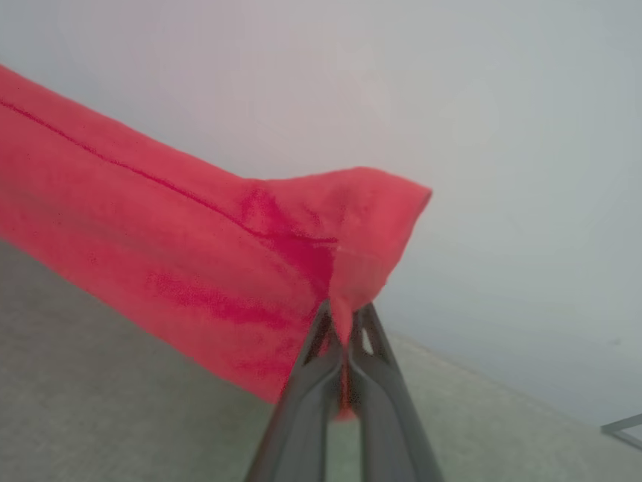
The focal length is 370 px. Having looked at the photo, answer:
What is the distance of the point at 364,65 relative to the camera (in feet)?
0.824

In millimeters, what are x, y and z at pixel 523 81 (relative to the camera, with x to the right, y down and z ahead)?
(126, -99, 222)

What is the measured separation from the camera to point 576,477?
0.189m

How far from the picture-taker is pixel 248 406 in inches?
6.83

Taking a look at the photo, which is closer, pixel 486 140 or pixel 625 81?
pixel 625 81

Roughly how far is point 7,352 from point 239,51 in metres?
0.241

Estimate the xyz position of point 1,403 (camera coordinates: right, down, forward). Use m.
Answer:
(-0.130, 0.066, 0.150)

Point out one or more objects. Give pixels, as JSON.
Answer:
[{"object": "garment", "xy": [107, 220]}]

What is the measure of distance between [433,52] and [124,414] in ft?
0.847

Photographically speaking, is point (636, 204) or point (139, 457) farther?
point (636, 204)

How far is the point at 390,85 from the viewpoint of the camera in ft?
0.842

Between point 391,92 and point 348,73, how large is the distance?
0.033 meters

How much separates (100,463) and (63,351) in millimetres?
54

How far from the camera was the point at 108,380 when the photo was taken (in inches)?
6.54

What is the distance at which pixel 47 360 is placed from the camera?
16.5 cm

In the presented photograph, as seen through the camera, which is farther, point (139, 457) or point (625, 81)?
point (625, 81)

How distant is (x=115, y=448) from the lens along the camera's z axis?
5.89 inches

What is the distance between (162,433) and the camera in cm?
15.7
